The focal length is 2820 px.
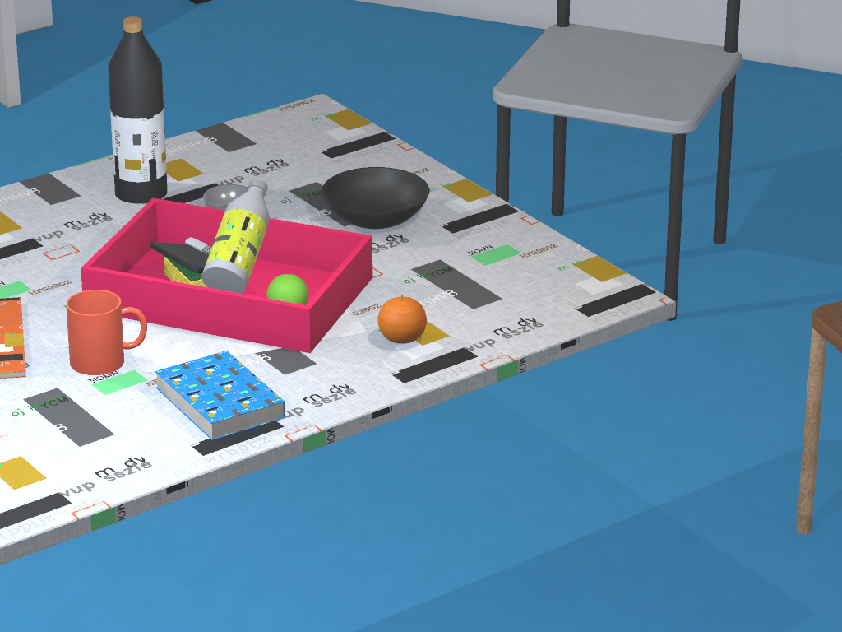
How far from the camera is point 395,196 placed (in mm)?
4699

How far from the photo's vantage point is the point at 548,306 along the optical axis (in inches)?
172.96

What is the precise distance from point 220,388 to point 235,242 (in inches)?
11.12

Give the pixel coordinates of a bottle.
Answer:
[238,240]

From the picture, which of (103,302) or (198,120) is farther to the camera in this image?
(198,120)

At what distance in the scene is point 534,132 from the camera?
6780 millimetres

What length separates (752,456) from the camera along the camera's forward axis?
5.474m

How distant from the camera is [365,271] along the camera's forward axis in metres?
4.437

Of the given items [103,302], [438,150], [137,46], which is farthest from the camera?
[438,150]

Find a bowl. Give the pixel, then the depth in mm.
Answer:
(375, 196), 4705 mm

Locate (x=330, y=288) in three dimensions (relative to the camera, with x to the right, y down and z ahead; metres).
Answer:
(-0.138, -0.042, 4.295)

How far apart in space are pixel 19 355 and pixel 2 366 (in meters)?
0.039

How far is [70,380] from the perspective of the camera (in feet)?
13.736

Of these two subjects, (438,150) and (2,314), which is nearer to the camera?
(2,314)

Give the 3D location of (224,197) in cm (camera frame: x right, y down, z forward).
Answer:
(-32.8, -19.6, 469.8)

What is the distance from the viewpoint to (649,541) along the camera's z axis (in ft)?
17.086

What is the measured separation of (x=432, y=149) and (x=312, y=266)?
2231 mm

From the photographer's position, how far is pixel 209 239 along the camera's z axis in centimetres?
454.1

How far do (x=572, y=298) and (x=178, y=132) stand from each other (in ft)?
8.298
